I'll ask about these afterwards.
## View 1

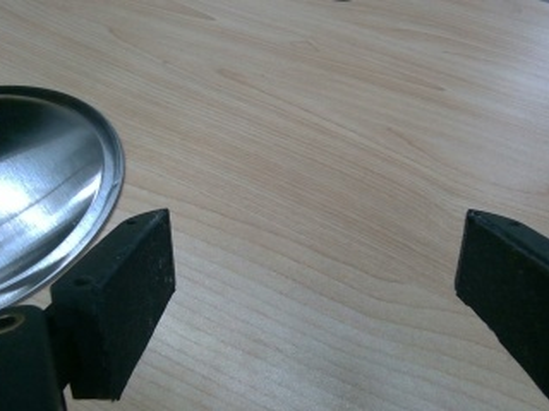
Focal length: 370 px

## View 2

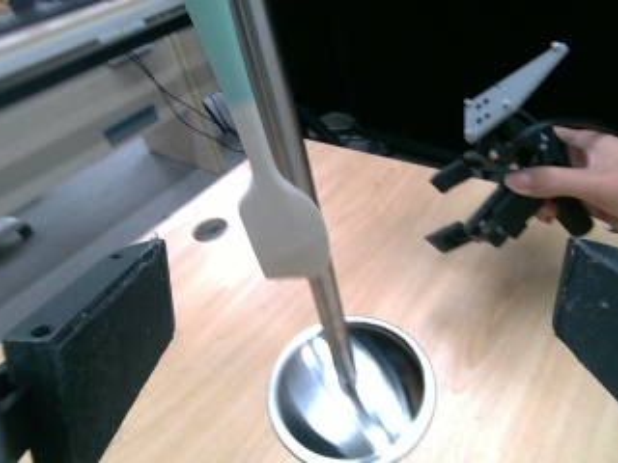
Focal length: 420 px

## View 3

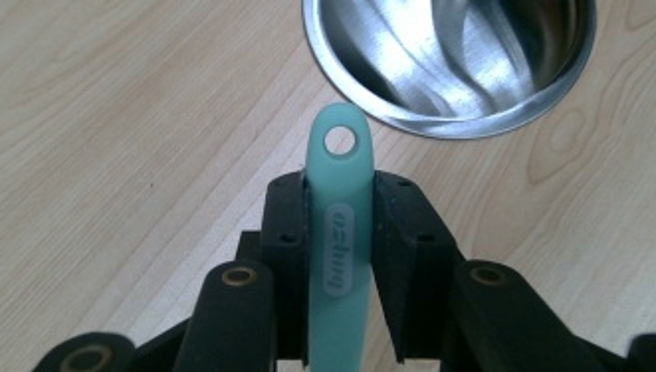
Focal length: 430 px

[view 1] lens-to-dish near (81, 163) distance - 18.6 cm
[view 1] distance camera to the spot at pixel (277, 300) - 15.2 cm
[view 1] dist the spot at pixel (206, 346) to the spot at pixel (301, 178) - 9.3 cm
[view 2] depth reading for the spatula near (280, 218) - 18.1 cm
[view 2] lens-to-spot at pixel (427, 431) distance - 32.9 cm
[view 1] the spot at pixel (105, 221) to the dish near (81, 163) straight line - 3.9 cm
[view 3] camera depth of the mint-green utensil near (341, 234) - 10.9 cm
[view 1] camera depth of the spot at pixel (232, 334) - 14.3 cm
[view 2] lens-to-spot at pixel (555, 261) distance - 42.7 cm
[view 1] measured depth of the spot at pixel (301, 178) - 19.1 cm
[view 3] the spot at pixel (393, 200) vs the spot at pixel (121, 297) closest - the spot at pixel (393, 200)
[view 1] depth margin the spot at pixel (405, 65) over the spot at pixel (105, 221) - 8.8 cm
